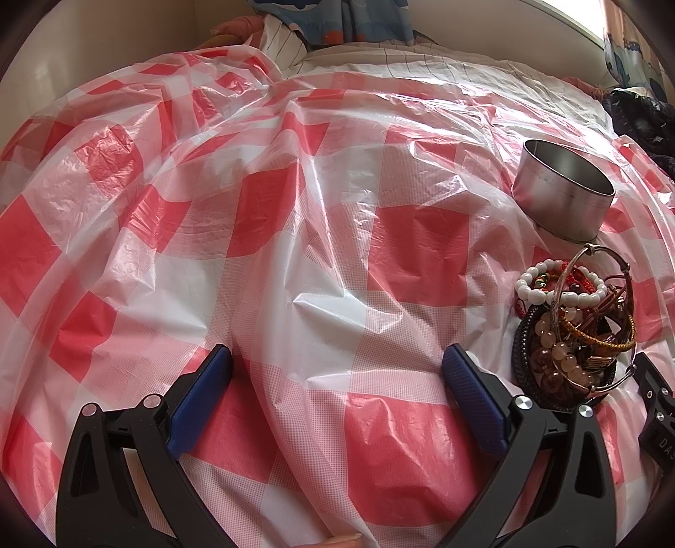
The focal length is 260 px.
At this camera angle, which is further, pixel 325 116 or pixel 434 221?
pixel 325 116

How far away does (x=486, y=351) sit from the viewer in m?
0.099

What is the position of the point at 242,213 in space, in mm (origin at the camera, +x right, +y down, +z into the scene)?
(-57, -38, 150)

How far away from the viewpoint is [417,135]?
7.03 inches

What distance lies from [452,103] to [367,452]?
42.6 centimetres

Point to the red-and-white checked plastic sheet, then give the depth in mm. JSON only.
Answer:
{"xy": [295, 210], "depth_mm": 122}

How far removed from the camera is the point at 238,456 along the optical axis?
0.075 m

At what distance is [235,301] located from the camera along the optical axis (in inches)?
4.91

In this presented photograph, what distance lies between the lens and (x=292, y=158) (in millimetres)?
150

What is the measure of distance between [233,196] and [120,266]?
90mm

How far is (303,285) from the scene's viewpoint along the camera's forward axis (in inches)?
4.39

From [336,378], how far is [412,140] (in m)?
0.169

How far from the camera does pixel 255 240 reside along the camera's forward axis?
14.0 centimetres

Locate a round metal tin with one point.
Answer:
[563,197]

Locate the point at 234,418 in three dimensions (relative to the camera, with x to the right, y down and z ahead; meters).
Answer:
(-0.040, 0.058, 0.087)

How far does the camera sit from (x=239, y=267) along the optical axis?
135 millimetres

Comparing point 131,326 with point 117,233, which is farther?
point 117,233

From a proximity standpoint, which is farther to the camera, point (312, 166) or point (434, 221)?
point (312, 166)
